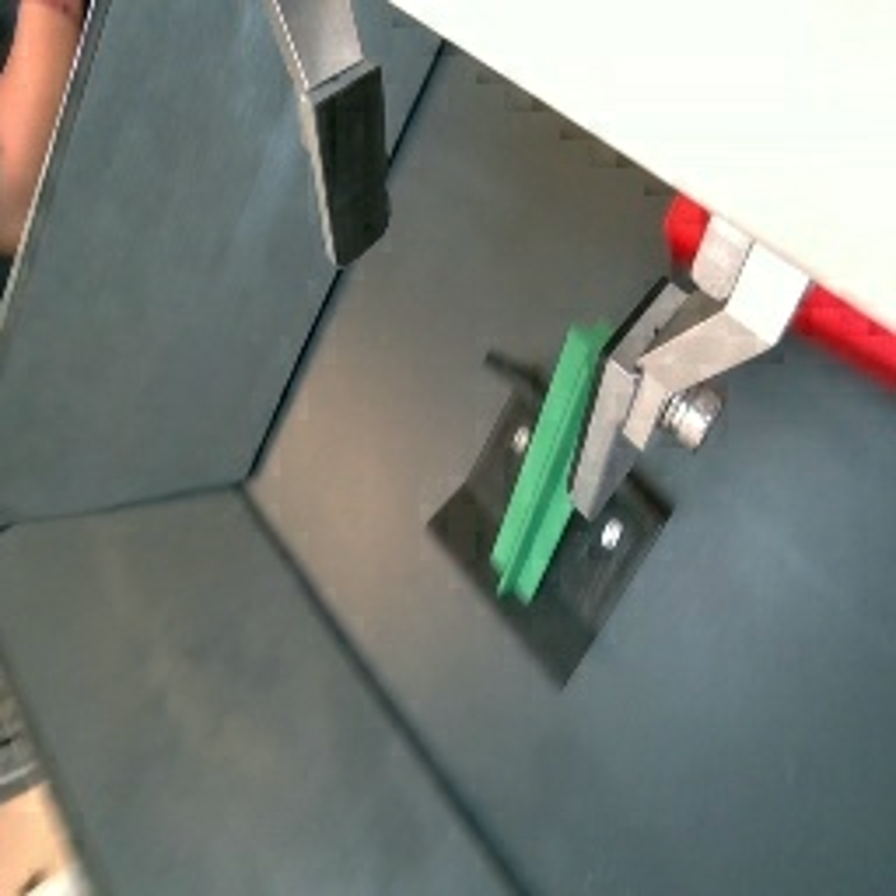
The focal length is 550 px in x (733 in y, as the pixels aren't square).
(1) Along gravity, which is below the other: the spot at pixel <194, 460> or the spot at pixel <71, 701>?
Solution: spot at pixel <194, 460>
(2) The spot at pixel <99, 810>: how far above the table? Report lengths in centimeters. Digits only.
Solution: 13.7
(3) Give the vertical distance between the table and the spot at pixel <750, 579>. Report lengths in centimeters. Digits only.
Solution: 0.0
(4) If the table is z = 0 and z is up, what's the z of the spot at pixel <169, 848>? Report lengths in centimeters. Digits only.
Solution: 11.9
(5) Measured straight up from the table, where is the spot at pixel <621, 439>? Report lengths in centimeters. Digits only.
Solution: 25.0
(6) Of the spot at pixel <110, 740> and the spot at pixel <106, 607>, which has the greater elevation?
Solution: spot at pixel <110, 740>
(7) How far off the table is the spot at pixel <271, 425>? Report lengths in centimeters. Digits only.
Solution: 0.0
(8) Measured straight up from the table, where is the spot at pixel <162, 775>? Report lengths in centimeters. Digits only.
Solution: 10.8
